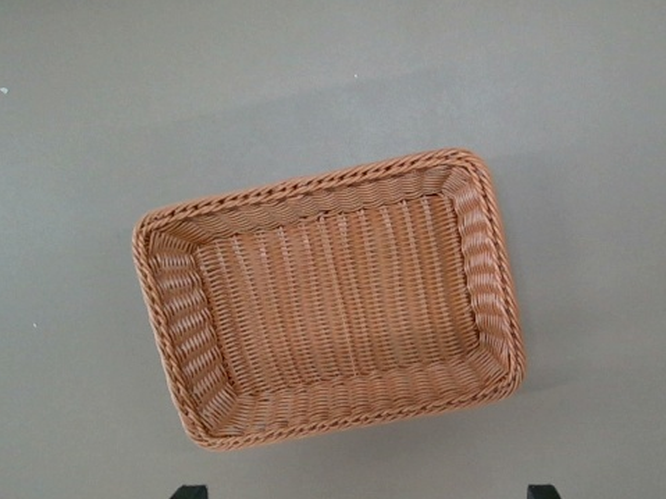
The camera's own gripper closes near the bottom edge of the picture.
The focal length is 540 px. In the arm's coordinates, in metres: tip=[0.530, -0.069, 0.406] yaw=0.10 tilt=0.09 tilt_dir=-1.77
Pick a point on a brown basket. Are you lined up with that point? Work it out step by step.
Brown basket: at (335, 300)
Spot straight below the gripper: (403, 287)
Error right in the picture ≈ -0.071 m
Error up in the picture ≈ -0.013 m
Picture right, in the arm's axes = (cos(yaw), sin(yaw)) = (cos(0.10), sin(0.10)) = (0.995, 0.100)
Picture up, in the arm's axes = (-sin(yaw), cos(yaw)) = (-0.100, 0.995)
Move = error right · picture right + error up · picture up = -0.071 · (0.995, 0.100) + (-0.013) · (-0.100, 0.995) = (-0.069, -0.020) m
Goal = tip + move = (0.530, -0.069) + (-0.069, -0.020) = (0.461, -0.089) m
Distance to move = √((-0.069)² + (-0.020)²) = 0.072 m
Lined up (within 0.02 m)? 0.072 ≥ 0.02, so no
